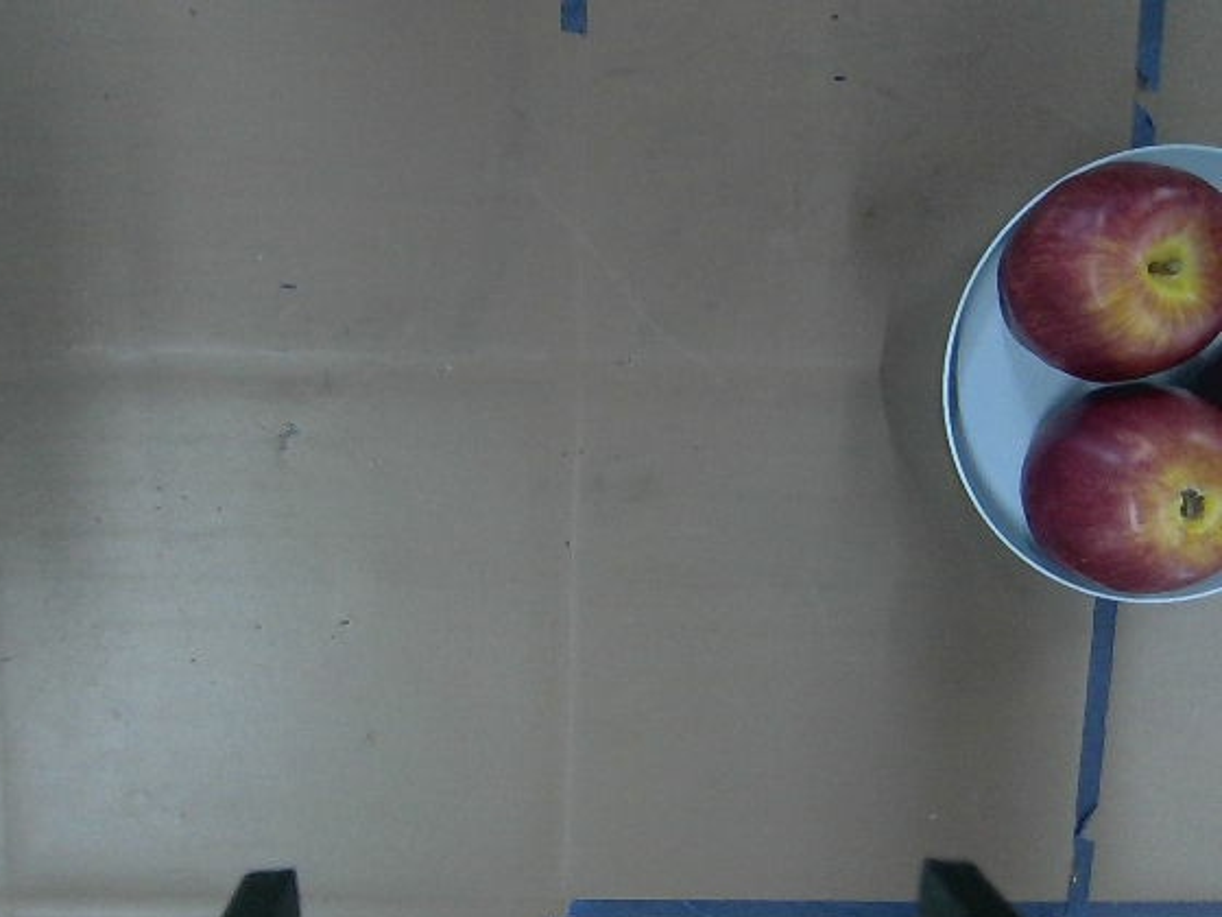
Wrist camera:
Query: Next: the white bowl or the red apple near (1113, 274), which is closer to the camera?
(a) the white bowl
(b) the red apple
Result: (b)
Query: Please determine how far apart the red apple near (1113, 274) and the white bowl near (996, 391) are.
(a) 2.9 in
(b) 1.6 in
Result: (a)
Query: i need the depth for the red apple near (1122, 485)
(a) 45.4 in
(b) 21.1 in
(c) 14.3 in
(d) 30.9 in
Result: (c)
